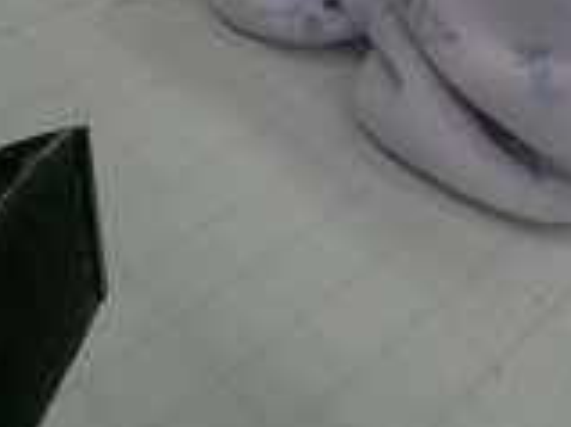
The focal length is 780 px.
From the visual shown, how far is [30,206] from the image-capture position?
0.275ft

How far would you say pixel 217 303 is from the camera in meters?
0.187

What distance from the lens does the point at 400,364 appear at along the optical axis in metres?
0.175

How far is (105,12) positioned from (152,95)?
0.162 feet

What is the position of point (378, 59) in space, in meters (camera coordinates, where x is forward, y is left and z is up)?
(0.224, -0.027, 0.045)

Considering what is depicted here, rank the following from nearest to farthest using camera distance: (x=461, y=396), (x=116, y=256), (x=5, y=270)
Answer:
(x=5, y=270), (x=461, y=396), (x=116, y=256)

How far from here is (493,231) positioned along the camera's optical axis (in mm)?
199

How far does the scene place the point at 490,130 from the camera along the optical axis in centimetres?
21.0

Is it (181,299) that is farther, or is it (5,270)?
(181,299)

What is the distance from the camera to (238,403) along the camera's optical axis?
0.171 m

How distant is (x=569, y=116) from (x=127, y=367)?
4.72 inches

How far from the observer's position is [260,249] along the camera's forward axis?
0.646ft

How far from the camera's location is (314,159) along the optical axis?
8.52 inches

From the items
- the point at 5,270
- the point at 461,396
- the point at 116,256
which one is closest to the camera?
the point at 5,270

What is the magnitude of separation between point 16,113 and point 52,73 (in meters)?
0.019

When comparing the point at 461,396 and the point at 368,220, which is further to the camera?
the point at 368,220

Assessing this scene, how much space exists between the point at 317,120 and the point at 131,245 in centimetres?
6.5

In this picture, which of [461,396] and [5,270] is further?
[461,396]

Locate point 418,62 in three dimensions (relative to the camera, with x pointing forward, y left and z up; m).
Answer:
(0.211, -0.037, 0.042)

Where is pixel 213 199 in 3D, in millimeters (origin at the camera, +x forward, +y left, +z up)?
(208, 19, 4)

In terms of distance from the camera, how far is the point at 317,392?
172 millimetres

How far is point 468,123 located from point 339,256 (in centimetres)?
5.2
